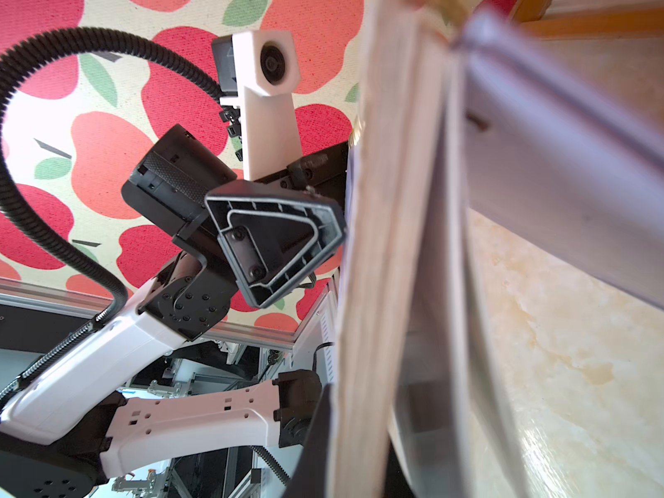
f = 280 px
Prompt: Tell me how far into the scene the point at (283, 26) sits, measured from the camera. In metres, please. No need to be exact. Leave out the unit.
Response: 0.40

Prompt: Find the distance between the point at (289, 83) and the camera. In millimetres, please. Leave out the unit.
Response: 170

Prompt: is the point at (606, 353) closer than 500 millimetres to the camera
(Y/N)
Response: Y

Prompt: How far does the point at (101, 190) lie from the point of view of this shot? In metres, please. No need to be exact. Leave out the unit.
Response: 0.51

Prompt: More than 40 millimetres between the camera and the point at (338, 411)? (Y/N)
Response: Y

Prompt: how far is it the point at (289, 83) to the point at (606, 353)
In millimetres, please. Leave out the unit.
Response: 307

